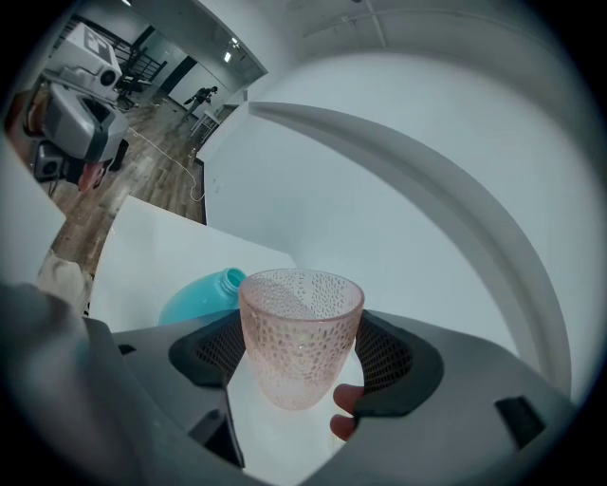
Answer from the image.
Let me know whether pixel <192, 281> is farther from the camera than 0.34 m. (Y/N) N
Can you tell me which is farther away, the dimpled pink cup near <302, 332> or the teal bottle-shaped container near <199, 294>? The teal bottle-shaped container
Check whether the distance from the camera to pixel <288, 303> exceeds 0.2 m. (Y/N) N
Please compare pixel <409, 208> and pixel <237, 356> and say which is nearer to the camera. Pixel <237, 356>
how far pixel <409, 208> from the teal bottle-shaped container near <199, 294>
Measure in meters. 0.703 m
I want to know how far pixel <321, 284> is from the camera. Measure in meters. 0.104 m
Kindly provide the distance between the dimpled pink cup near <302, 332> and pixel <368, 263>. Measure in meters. 0.566 m
